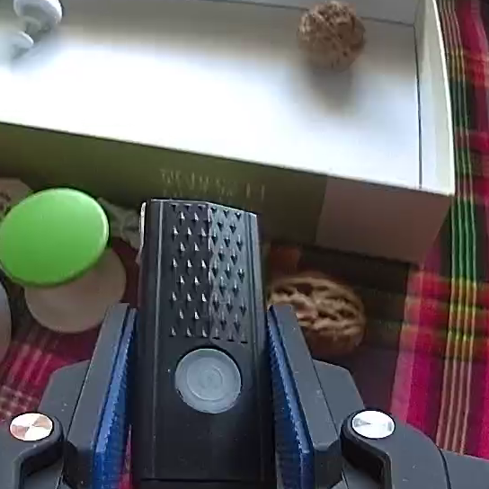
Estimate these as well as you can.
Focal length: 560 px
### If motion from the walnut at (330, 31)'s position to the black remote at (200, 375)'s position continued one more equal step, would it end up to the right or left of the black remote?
left

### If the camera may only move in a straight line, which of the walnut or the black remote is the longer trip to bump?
the walnut

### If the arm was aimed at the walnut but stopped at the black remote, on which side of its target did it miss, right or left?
left

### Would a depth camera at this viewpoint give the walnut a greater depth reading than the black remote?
yes

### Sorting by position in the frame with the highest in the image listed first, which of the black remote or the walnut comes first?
the walnut

